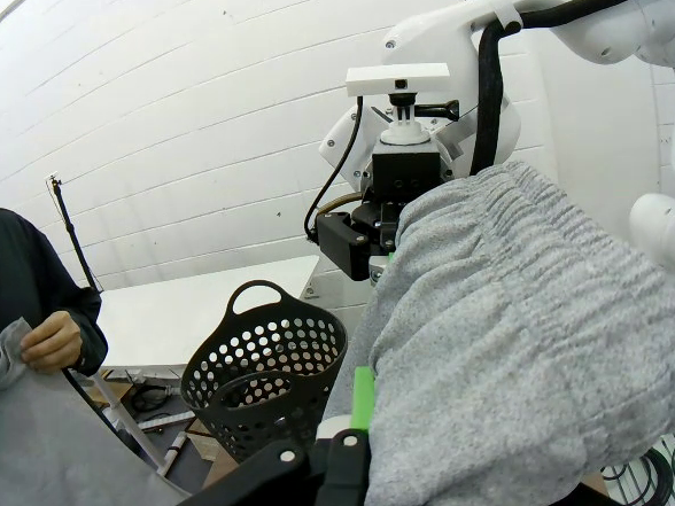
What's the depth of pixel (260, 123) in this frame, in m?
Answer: 1.6 metres
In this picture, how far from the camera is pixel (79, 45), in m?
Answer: 1.5 metres
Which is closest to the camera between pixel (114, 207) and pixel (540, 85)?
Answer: pixel (540, 85)
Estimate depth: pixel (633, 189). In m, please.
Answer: 1.5 metres
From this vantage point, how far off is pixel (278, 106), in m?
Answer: 1.6 metres
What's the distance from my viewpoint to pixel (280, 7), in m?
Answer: 1.4 metres
